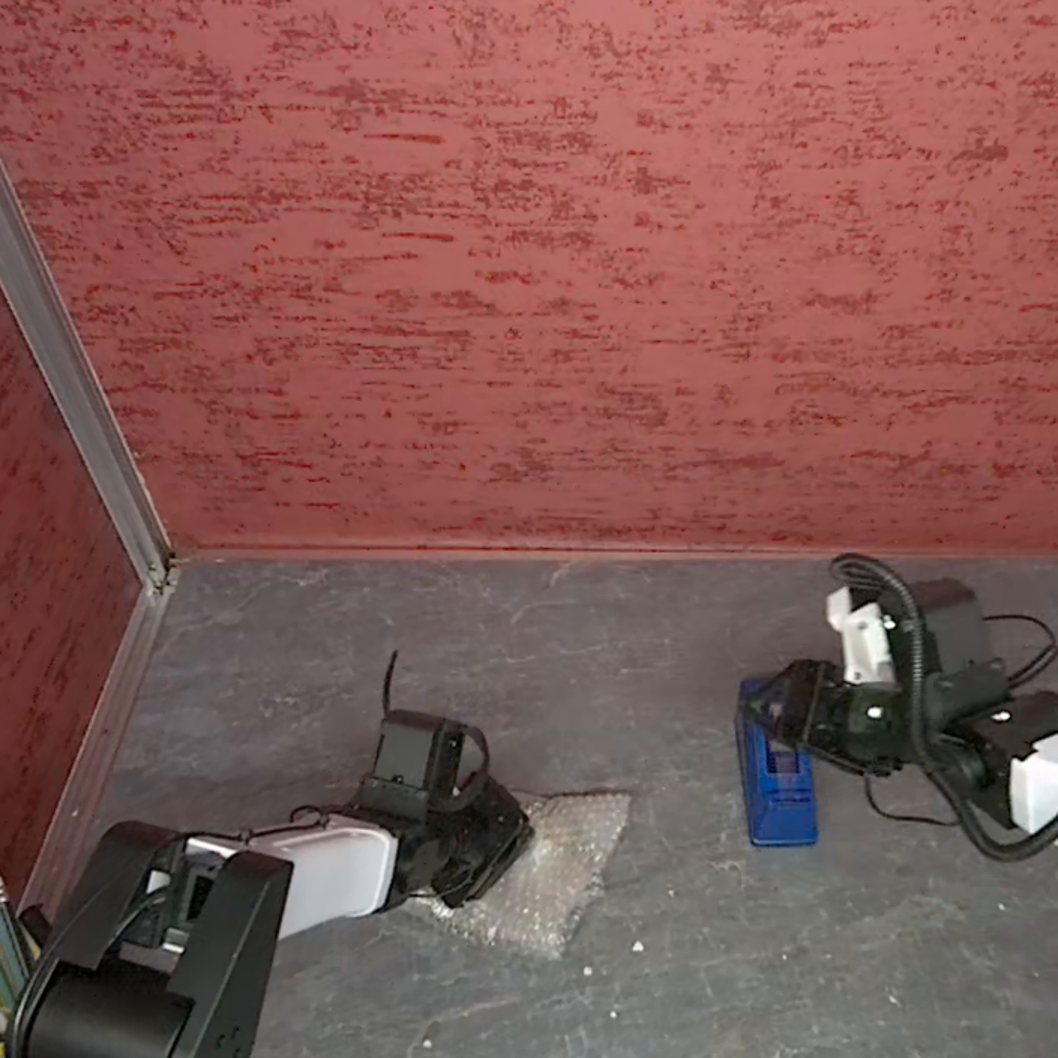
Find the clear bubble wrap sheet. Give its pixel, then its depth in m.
(536, 904), 0.913 m
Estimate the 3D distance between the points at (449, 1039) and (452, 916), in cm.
10.0
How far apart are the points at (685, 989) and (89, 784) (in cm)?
63.1
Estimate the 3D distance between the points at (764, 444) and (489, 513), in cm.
31.7
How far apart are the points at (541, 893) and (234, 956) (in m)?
0.453
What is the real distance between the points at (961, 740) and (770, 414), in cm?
54.1
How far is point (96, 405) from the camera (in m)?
1.092
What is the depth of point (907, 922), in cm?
96.3
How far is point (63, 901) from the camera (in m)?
0.989
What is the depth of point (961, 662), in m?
0.702
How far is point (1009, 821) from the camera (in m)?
0.656
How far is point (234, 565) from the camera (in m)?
1.231
